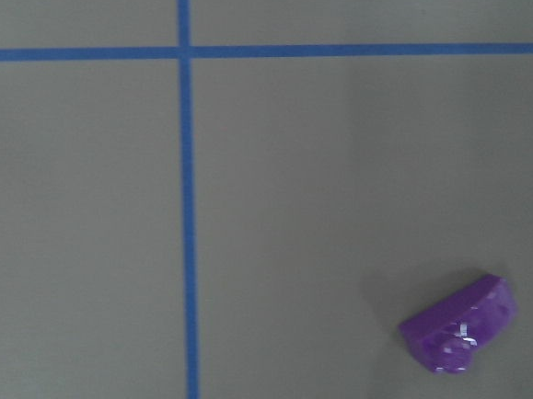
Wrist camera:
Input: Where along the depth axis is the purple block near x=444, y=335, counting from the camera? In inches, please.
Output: 13.0 inches.
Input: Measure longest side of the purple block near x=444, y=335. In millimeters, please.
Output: 93 millimeters.
